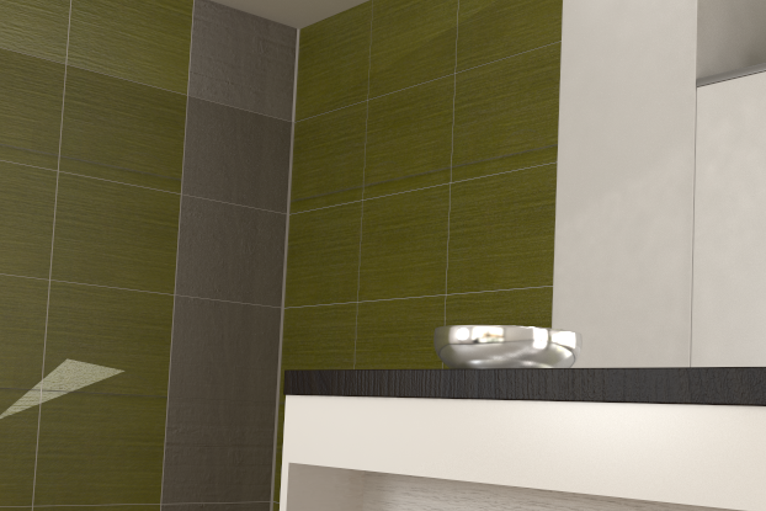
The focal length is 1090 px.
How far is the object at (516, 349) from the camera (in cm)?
231.3
